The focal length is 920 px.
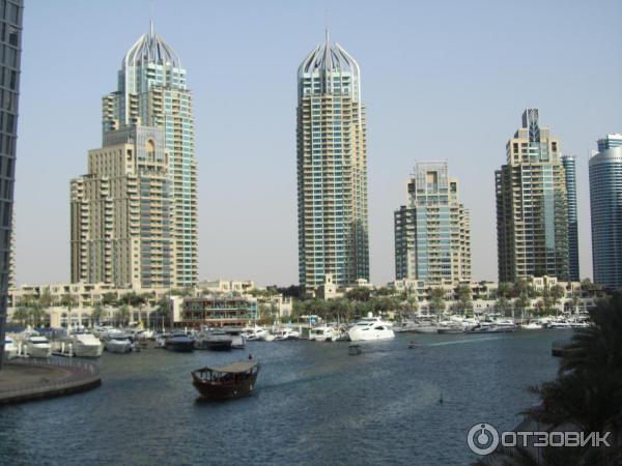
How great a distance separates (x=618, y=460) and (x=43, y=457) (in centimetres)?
3947

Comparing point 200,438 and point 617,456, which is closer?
point 617,456

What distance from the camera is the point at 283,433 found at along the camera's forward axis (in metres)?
67.5

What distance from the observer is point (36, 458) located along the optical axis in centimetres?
5797

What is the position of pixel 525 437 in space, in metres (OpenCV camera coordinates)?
(10.86, 10.38, 46.91)

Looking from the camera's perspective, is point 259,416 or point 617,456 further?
point 259,416

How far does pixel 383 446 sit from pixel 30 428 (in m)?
25.6

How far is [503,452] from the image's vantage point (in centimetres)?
3069

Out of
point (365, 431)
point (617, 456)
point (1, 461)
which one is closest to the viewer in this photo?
point (617, 456)

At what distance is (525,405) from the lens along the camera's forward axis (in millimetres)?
78125

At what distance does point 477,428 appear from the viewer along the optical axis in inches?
2584

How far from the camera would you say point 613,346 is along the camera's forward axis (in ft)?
172

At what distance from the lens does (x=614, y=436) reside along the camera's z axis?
36.8 m

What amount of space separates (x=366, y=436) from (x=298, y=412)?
13.7 metres

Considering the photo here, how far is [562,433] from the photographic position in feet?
129

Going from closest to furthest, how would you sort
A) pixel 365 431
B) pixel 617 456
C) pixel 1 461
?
pixel 617 456 < pixel 1 461 < pixel 365 431

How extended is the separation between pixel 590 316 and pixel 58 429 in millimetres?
38552

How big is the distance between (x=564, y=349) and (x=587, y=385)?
26.9m

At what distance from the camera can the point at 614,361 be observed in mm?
50375

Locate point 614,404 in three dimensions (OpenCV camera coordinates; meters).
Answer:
(11.74, 6.64, 35.81)

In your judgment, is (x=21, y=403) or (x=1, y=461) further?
(x=21, y=403)

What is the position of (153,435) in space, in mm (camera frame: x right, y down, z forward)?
(-11283, 14560, 66438)

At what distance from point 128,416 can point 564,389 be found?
46.5 metres
